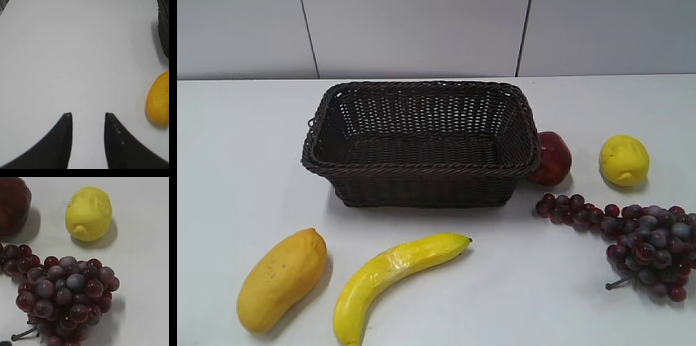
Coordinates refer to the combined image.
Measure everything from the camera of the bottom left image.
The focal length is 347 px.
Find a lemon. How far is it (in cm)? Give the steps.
Position in the image: (89, 213)
Endpoints: (89, 186), (89, 242)
Span in the image = 242 − 186 = 56 px
Physical span ≈ 7.4 cm
Distance from the camera = focal length × physical span / span in the image = 347 × 7.4 / 56 = 45.9 cm
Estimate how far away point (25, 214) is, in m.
0.468
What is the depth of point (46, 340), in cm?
36.2
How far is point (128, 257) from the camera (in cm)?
47.3
